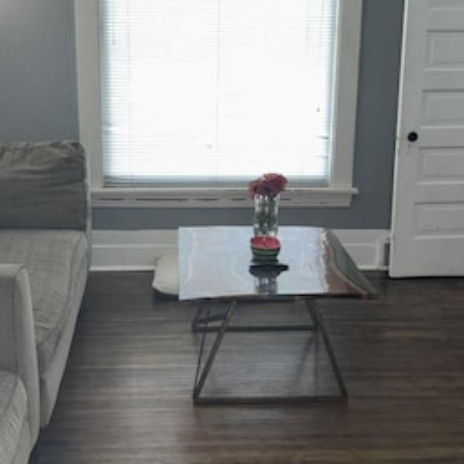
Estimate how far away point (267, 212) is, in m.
3.395
